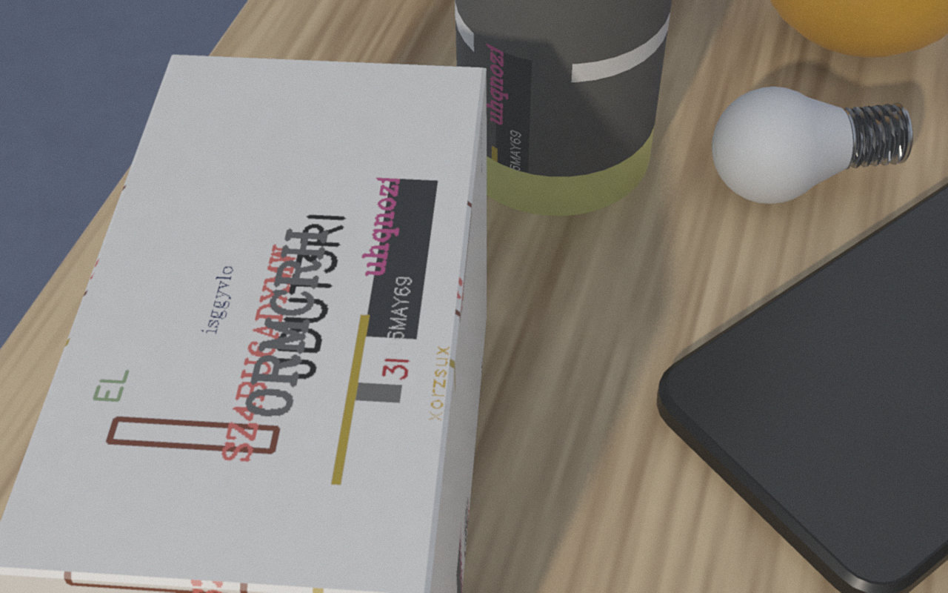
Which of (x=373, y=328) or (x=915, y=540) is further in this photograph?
(x=915, y=540)

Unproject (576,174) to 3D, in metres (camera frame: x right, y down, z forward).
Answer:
(0.027, -0.032, 0.325)

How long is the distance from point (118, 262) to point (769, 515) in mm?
150

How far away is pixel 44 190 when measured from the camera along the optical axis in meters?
1.52

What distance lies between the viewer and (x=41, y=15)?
1744 millimetres

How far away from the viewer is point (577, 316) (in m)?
0.31

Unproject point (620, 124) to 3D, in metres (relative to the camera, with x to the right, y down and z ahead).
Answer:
(0.038, -0.044, 0.317)

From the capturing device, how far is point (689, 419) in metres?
0.28

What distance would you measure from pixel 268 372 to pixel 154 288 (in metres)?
0.03

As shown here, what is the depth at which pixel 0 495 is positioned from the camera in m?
0.28

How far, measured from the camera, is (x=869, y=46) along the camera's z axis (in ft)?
1.17

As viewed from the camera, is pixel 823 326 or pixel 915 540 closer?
pixel 915 540

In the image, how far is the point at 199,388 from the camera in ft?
0.65

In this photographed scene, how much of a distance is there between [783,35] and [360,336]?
0.23m

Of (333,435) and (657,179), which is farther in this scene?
(657,179)

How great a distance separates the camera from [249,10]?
39.8cm

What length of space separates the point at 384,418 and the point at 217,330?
3.4 centimetres
